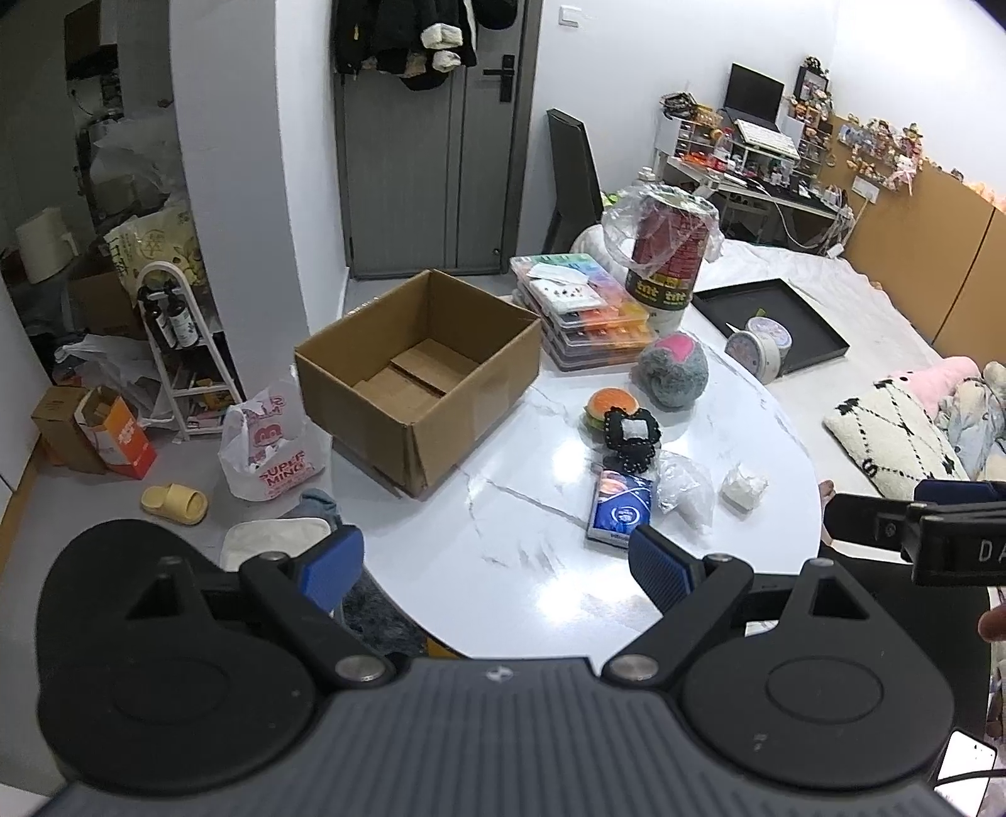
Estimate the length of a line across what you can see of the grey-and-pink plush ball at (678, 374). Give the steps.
Actual size ≈ 8.6 cm
Edge pixels: (648, 344), (700, 396)
Size in pixels = √((700 − 648)² + (396 − 344)²) = 74 px
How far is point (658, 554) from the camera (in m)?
0.117
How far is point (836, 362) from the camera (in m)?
1.113
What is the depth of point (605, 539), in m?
0.395
